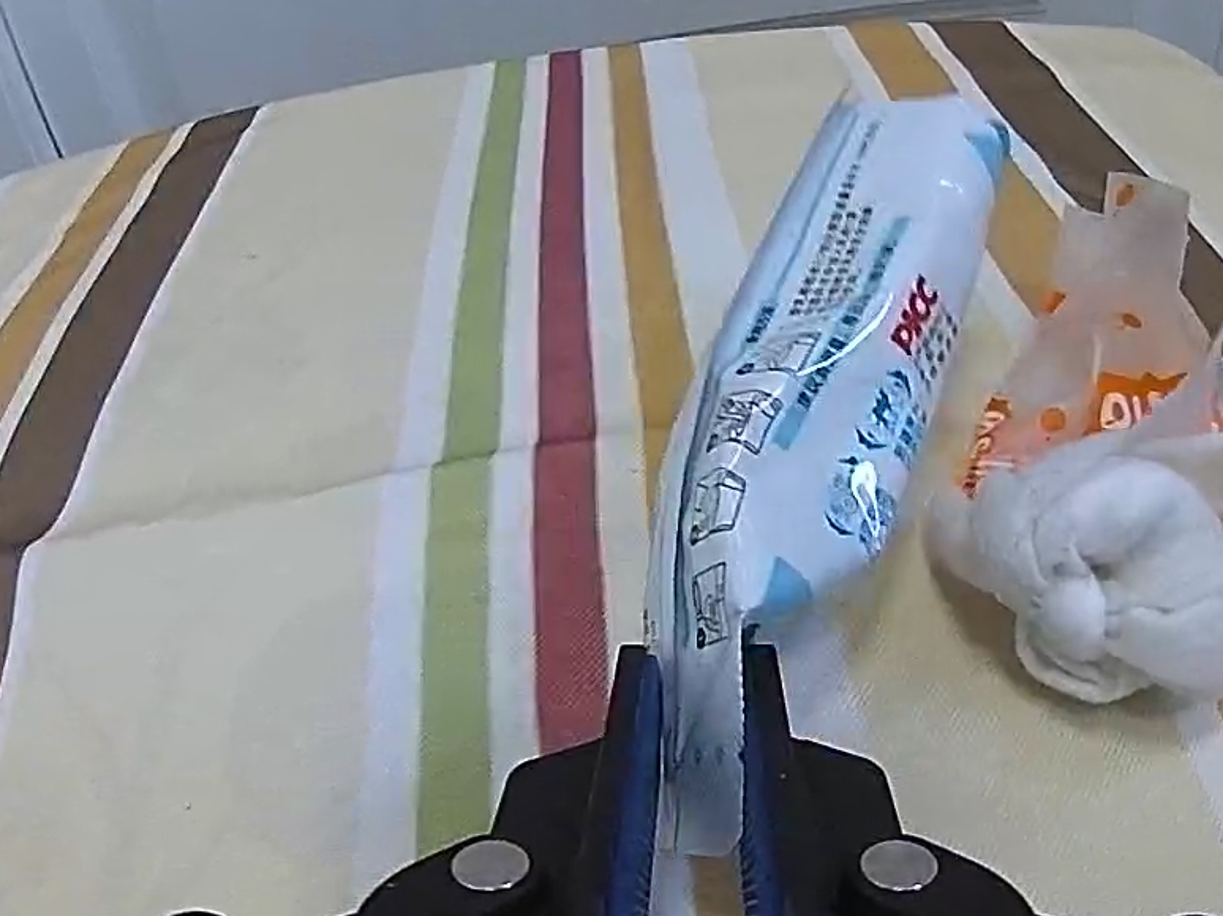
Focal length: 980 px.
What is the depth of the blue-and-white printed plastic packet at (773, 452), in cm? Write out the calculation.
Physical size ≈ 3.3 cm
Endpoints: (681, 410), (900, 510)
Apparent size = √((900 - 681)² + (510 - 410)²) = 241 px
Depth = focal length × physical size / apparent size = 980 × 3.3 / 241 = 13.4 cm
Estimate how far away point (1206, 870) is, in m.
0.119
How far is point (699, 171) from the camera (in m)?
0.263
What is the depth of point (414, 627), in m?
0.162
